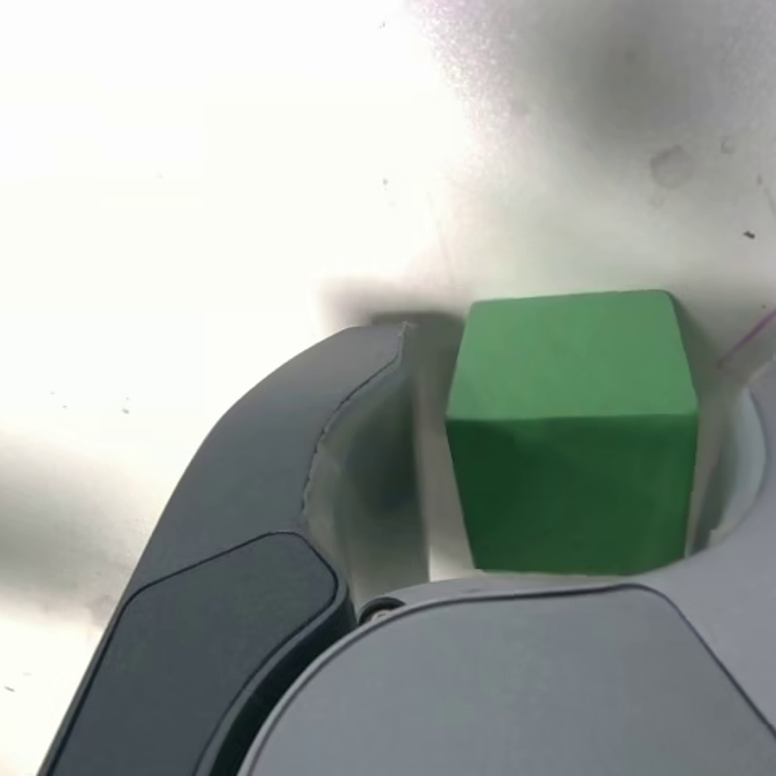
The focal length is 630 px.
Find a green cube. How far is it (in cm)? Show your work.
Location: (571, 429)
Edges: (448, 433), (697, 433)
Size in pixels = 697 - 448 = 249 px
Actual size ~ 4.0 cm
Depth = focal length * actual size / size in pixels = 630 * 4.0 / 249 = 10.1 cm
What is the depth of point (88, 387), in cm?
17.6
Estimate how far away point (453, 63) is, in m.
0.108
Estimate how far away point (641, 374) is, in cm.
10.5
